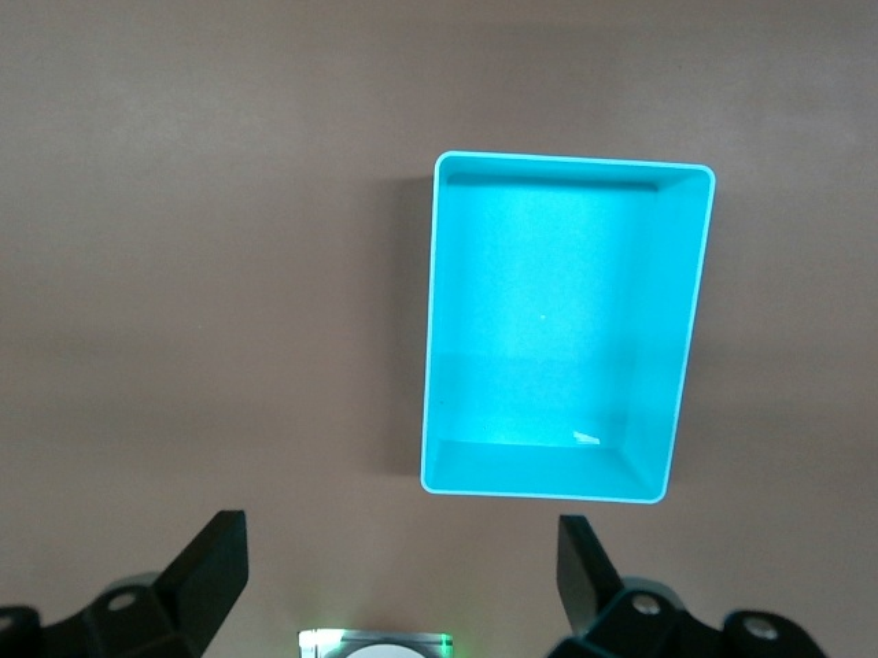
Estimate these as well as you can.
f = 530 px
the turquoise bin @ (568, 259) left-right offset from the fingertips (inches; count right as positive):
6
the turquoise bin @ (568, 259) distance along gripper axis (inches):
16
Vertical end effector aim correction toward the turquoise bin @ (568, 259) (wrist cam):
up
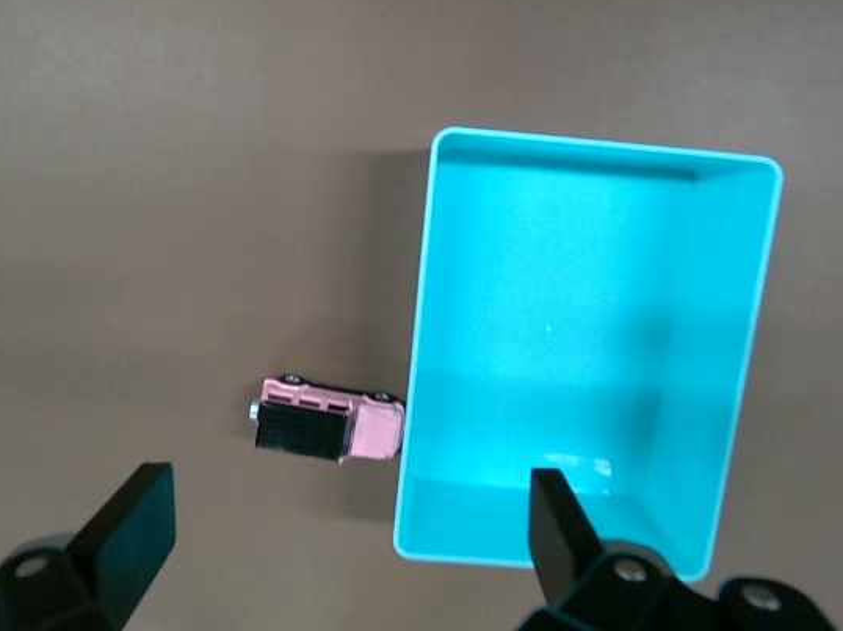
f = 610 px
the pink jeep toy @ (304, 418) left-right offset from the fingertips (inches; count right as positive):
-2
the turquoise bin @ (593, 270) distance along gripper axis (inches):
13
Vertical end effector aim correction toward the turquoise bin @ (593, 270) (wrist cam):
up
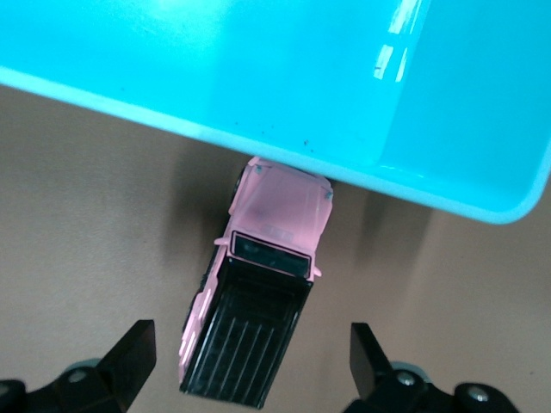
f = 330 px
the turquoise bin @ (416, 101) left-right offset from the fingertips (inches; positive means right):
3
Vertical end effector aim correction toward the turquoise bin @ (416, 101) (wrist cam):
up
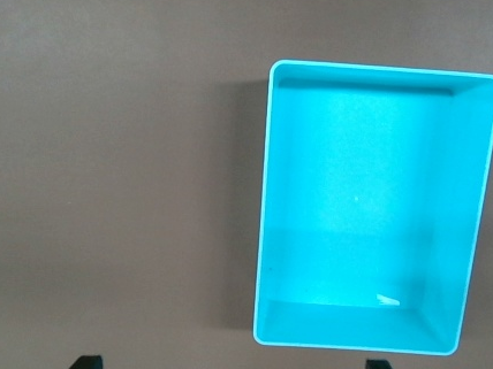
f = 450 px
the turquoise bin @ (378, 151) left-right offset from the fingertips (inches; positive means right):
6
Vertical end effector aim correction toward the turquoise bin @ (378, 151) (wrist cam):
up
